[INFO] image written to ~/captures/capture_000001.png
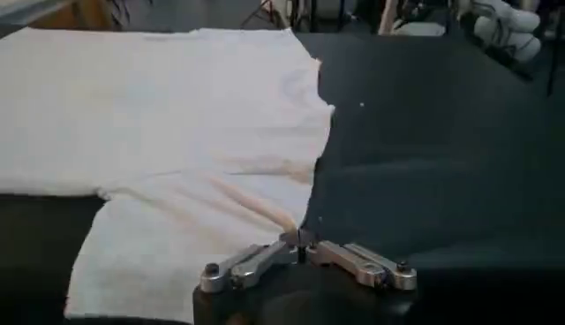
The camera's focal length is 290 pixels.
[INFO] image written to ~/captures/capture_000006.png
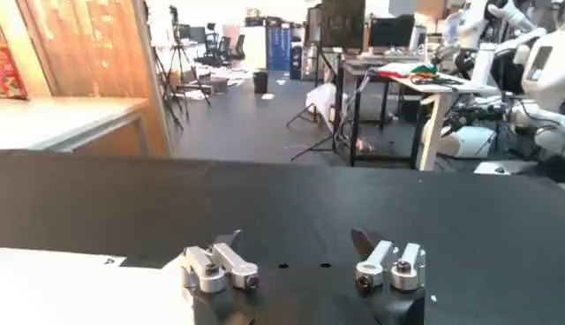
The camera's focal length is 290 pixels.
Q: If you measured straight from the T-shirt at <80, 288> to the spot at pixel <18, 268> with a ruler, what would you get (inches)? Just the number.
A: 3.8
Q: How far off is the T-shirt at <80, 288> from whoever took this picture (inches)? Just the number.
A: 12.3
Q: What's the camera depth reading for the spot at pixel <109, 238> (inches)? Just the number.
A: 15.8
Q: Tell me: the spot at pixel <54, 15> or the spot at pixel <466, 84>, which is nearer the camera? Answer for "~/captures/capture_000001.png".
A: spot at pixel <466, 84>
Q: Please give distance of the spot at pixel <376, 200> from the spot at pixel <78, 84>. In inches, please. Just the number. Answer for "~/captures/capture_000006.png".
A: 63.6
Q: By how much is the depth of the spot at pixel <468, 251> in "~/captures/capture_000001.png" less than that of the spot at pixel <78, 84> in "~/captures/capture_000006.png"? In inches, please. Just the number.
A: 47.5
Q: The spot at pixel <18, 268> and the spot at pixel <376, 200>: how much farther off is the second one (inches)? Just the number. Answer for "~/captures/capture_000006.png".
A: 5.7
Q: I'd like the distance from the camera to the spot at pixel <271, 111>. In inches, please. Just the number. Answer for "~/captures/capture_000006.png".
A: 161.5
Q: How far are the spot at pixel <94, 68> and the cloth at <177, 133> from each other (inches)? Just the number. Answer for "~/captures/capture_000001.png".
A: 10.8
